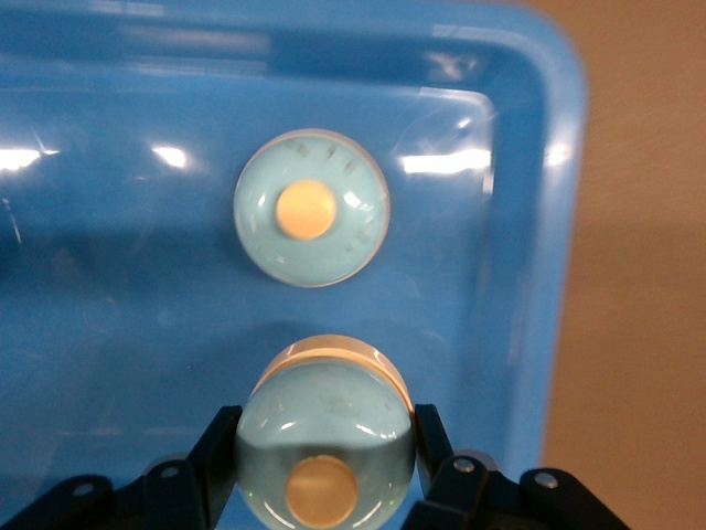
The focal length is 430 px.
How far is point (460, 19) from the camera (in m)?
0.151
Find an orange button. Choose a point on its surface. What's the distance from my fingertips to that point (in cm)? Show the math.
Where the fingertips would meet: pixel (327, 422), depth: about 16.4 cm
Orange button: pixel (311, 224), depth: about 14.7 cm
Forward = object depth - fingertip depth = 14.7 - 16.4 = -1.7 cm
Right of the fingertips: about -0.4 cm
Down from the fingertips: about -7.4 cm
Distance = sqrt(forward^2 + right^2 + down^2) = sqrt((-1.7)^2 + (-0.4)^2 + (-7.4)^2) = 7.6 cm
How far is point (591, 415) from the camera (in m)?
0.208
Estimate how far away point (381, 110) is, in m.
0.183
